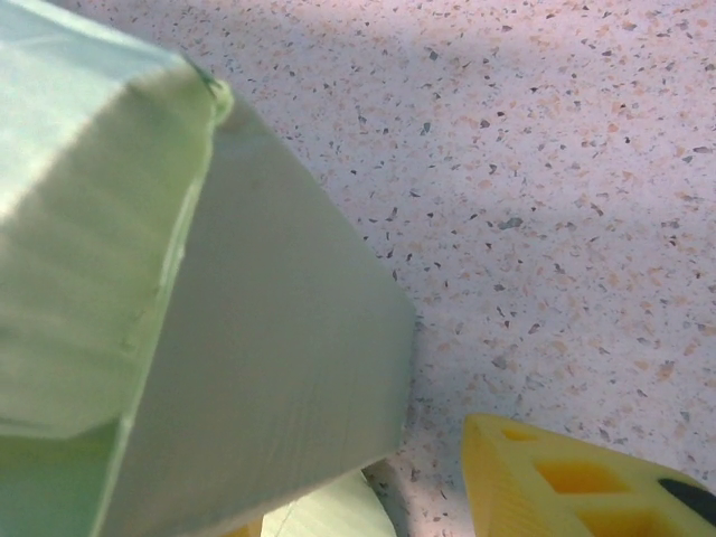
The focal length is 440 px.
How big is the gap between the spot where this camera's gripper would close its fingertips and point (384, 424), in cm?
1.6

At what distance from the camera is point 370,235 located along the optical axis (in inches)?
5.89

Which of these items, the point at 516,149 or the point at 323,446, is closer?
the point at 323,446

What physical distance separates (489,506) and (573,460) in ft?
0.055

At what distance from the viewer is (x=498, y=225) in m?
0.141

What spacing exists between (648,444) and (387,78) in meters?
0.146

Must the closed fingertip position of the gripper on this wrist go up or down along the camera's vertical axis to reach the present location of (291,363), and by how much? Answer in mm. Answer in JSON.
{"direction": "up", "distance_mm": 22}

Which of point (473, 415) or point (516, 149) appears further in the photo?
point (516, 149)

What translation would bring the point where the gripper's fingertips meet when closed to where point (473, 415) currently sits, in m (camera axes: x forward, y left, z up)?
(-0.006, -0.021, 0.006)

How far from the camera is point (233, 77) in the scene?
18.5 centimetres

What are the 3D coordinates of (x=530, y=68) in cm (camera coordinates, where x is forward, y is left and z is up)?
(15.5, -6.1, 7.3)

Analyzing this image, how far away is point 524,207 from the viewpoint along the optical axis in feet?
0.461

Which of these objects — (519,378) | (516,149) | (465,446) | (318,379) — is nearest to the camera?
(318,379)

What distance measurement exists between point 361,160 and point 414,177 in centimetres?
2.1

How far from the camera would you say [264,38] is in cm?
18.7

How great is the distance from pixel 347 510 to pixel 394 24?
0.575ft

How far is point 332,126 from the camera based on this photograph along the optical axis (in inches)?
6.54

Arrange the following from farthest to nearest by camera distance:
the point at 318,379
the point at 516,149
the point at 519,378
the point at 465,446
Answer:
the point at 516,149 > the point at 519,378 > the point at 465,446 > the point at 318,379

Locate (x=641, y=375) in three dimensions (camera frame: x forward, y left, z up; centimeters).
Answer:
(12.0, -7.8, -2.8)

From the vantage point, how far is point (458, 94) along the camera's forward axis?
15.8cm

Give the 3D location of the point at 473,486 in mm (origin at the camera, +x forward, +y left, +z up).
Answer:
(85, -22, -42)

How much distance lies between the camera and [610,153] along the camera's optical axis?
13.9 cm

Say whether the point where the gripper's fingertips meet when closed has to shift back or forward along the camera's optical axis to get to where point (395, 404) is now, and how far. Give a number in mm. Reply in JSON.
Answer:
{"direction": "forward", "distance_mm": 24}

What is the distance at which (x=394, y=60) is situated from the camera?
0.554ft

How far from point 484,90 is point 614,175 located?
0.053 metres

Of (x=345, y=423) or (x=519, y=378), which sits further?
(x=519, y=378)

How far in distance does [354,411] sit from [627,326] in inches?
3.44
